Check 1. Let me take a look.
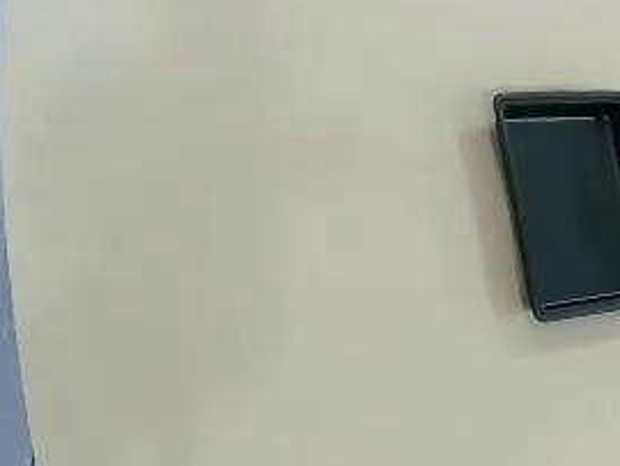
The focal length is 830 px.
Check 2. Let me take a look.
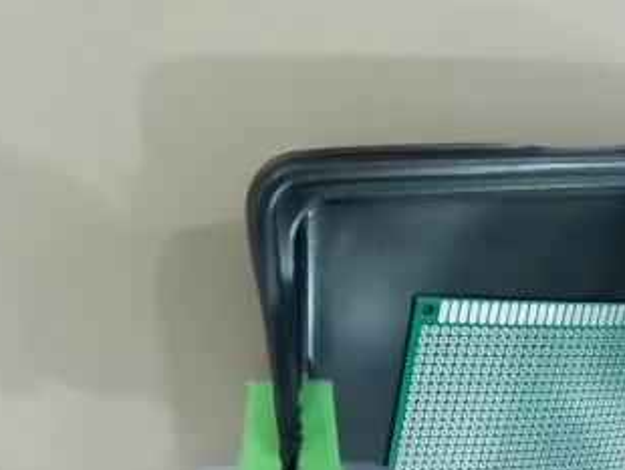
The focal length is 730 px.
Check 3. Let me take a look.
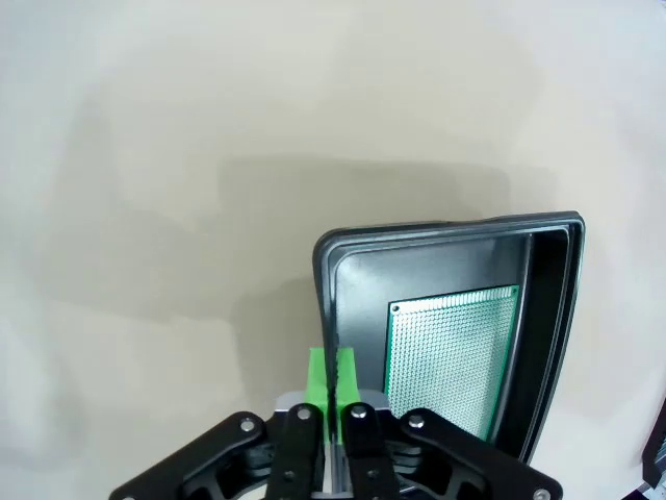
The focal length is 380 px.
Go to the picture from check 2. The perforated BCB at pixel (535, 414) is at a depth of 16.6 cm.
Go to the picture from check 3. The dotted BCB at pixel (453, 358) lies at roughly 17.3 cm from the camera.
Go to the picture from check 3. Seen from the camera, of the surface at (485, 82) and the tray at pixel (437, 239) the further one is the surface at (485, 82).
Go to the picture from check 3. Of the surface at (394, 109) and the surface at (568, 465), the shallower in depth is the surface at (394, 109).
